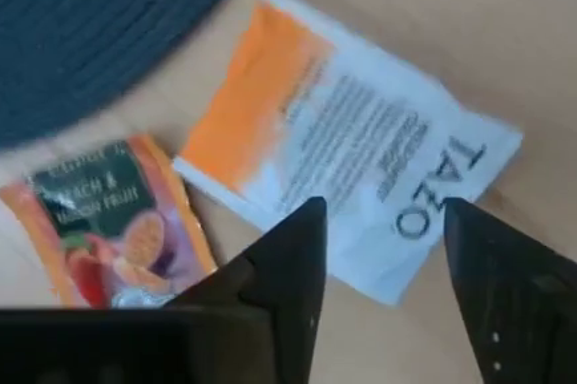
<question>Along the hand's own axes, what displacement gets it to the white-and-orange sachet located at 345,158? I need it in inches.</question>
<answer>0.5 inches left, 0.3 inches up, 0.7 inches forward.</answer>
